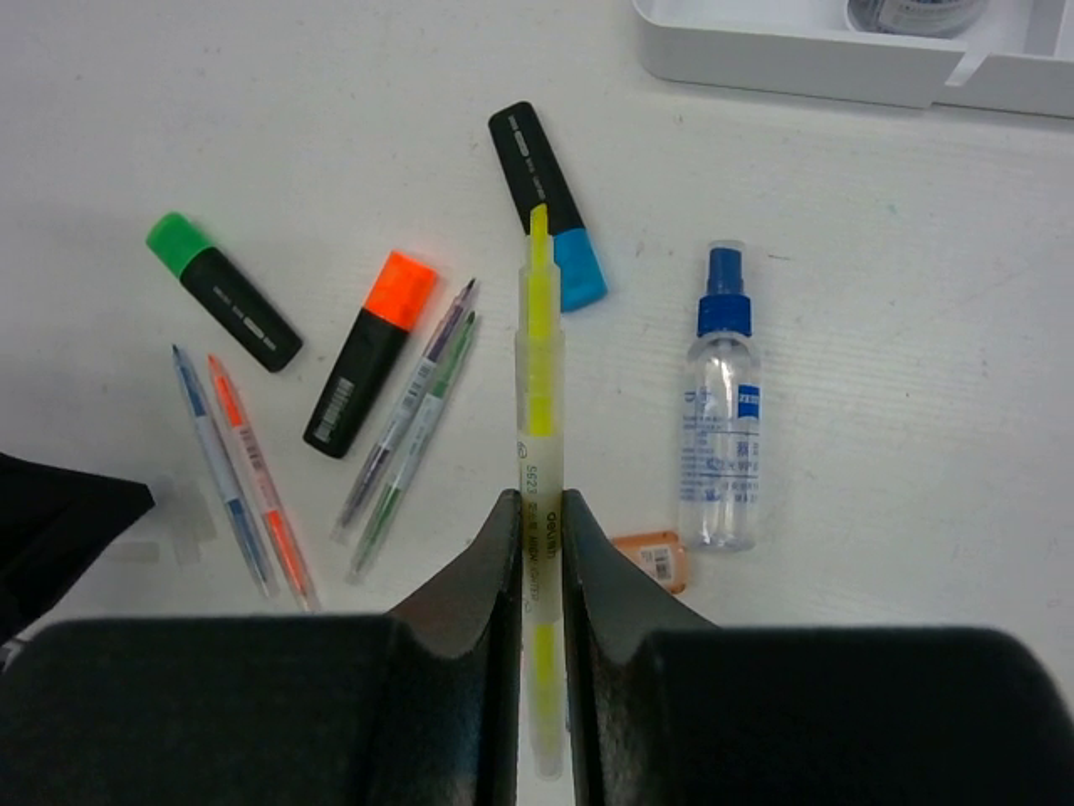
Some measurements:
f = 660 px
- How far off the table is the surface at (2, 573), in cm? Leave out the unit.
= 9.3
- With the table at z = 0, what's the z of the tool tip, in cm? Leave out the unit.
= 15.7
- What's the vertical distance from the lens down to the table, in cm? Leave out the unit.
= 30.4
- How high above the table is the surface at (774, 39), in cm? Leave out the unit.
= 3.7
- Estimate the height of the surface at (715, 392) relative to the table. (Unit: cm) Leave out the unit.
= 2.6
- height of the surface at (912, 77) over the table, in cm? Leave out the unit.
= 2.2
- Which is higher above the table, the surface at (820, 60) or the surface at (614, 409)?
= surface at (820, 60)
